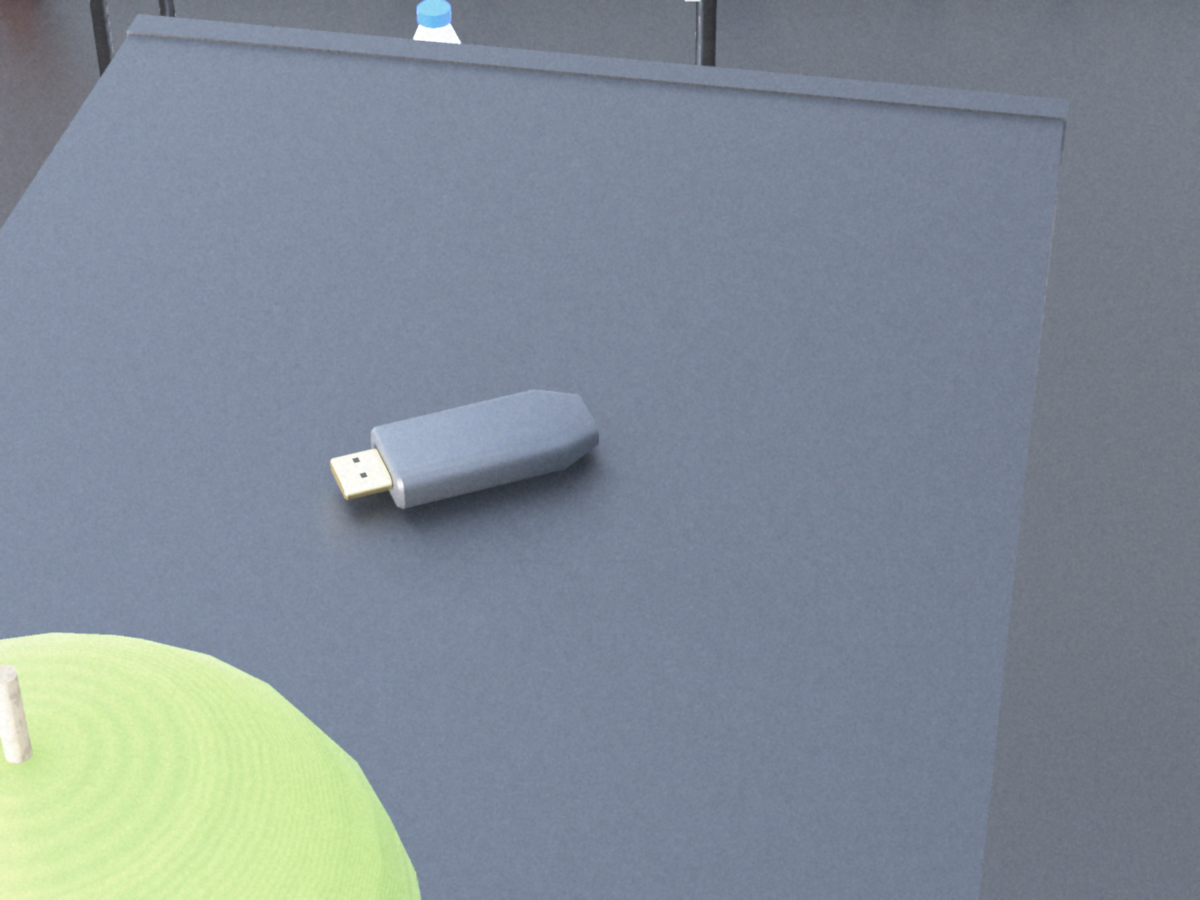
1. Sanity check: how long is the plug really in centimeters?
3.8 centimeters.
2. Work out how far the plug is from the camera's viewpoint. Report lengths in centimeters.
37.8 centimeters.
